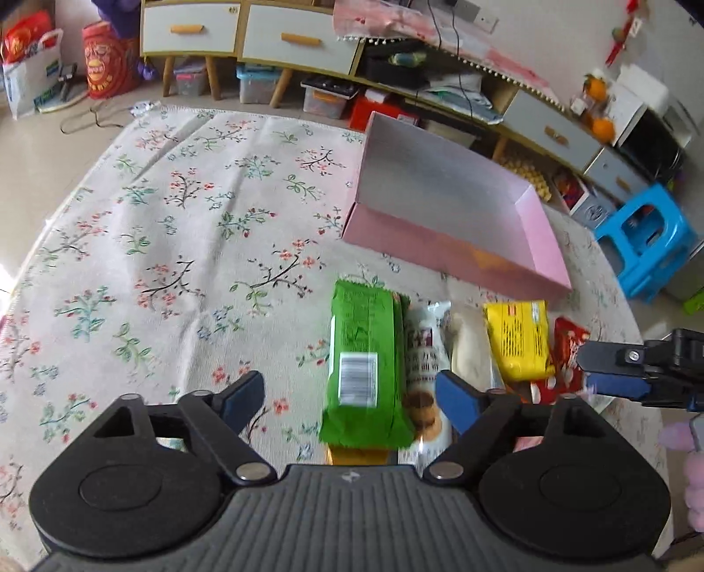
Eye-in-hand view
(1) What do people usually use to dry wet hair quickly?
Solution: A hair dryer
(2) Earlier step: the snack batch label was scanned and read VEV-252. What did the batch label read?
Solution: VEV-252
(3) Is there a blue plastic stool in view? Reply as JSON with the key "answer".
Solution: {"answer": "yes"}
(4) how far away is the green packet @ (x=364, y=365) from the camera in this shot
(in millimeters) Just the number.
Solution: 183
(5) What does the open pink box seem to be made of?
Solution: It seems to be made of cardboard.
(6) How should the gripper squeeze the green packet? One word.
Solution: Gently
(7) Depth to the spot @ (x=175, y=219), please. (in millimeters) Just the number.
Solution: 252
